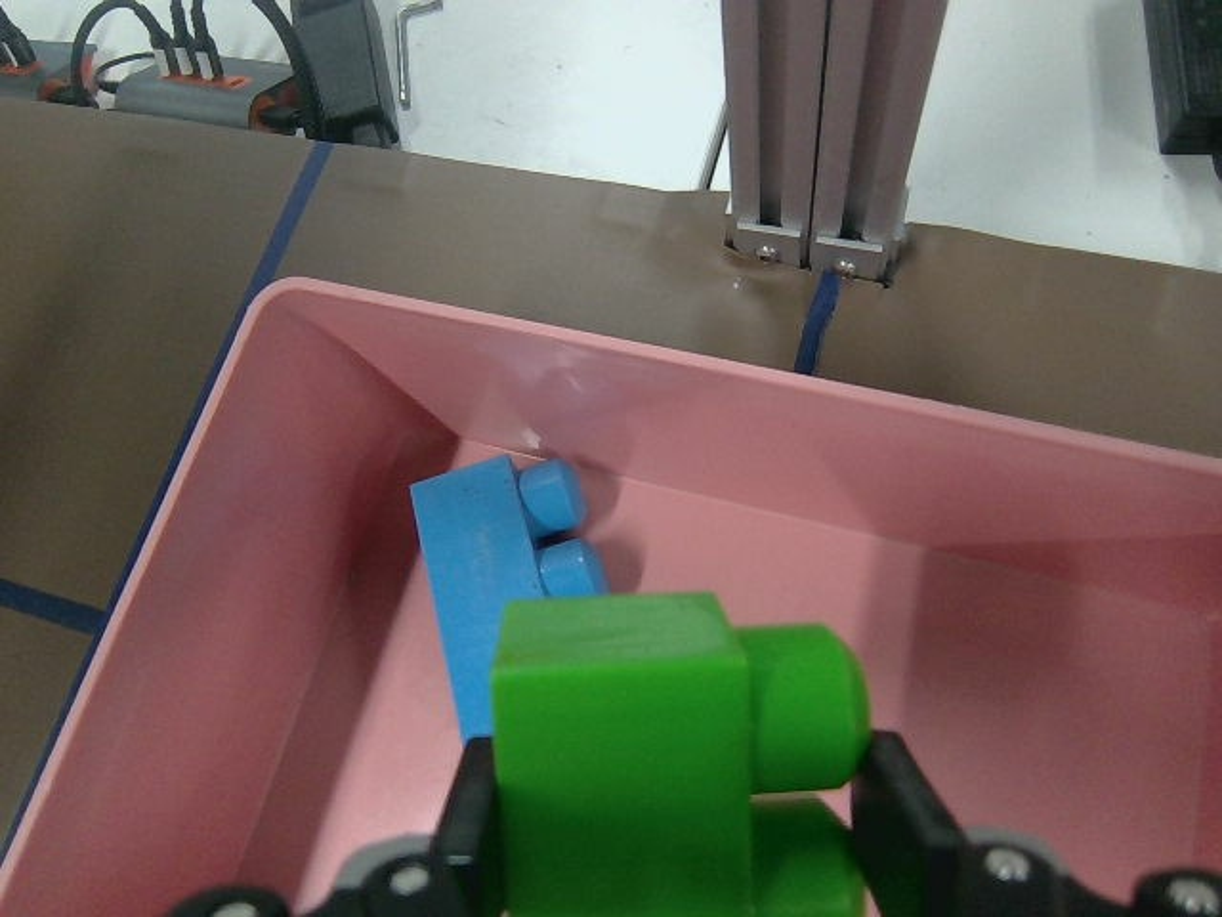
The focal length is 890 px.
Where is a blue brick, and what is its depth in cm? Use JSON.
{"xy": [485, 514], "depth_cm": 31.2}
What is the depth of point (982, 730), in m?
0.294
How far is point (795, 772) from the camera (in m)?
0.138
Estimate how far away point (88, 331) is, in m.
0.410
